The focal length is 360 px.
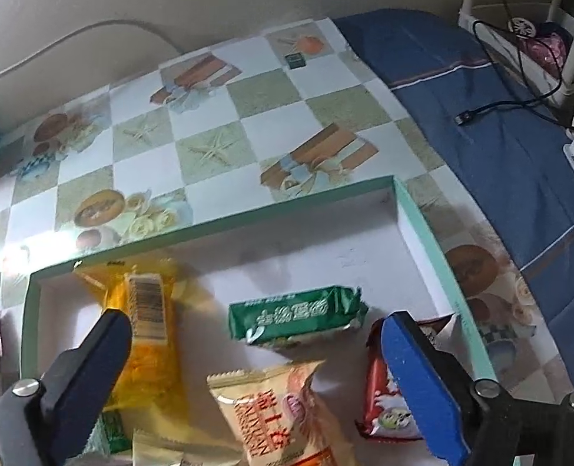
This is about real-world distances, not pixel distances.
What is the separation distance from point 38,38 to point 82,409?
0.424 m

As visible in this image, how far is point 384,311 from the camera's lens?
230 millimetres

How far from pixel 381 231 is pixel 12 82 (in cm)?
45.2

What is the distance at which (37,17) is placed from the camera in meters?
0.280

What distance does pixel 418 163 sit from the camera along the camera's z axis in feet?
0.959

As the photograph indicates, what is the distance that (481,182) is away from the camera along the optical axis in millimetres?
278

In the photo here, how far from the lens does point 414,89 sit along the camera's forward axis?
13.45 inches

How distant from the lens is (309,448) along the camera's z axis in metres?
0.160

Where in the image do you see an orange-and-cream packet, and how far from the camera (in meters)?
(300,440), 0.162 meters

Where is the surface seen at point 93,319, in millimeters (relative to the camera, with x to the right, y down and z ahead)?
(-142, 67, 236)

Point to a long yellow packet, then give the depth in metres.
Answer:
[147,346], 0.188 metres

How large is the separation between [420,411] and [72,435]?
0.084 m

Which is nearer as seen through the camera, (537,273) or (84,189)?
(537,273)

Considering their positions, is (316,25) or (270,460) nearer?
(270,460)

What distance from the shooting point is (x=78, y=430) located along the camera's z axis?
0.211 ft

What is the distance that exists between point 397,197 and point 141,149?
0.782ft

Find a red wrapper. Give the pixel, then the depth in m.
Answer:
[382, 411], 0.174 m

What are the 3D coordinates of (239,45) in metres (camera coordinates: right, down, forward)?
(-0.052, -0.219, 0.381)

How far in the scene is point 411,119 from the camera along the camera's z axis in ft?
1.038

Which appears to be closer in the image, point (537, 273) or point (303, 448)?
point (303, 448)

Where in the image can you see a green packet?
(294,317)
